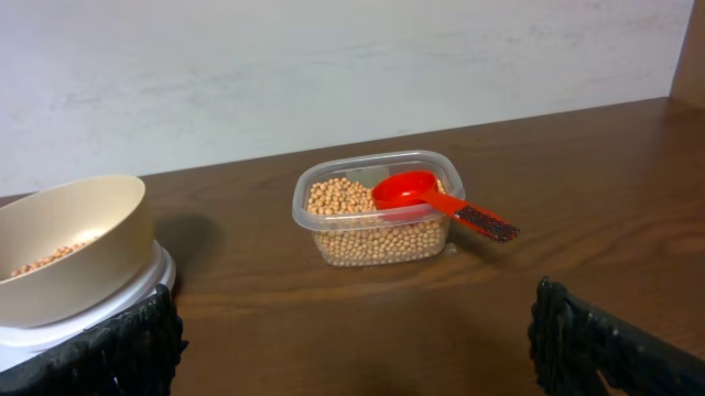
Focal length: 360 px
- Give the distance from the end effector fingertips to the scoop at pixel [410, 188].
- about 26.1 cm
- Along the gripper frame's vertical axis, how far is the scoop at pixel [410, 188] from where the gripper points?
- down 6.6 cm
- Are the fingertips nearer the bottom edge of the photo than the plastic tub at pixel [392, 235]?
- yes
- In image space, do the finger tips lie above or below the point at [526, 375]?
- above
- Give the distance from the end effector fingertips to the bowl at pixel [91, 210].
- about 39.7 cm
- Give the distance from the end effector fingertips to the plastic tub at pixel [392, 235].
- about 22.9 cm
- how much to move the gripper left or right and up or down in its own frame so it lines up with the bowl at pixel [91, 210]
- left 27.8 cm, down 10.1 cm
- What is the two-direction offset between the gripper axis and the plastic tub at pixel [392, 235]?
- right 3.8 cm, down 9.4 cm
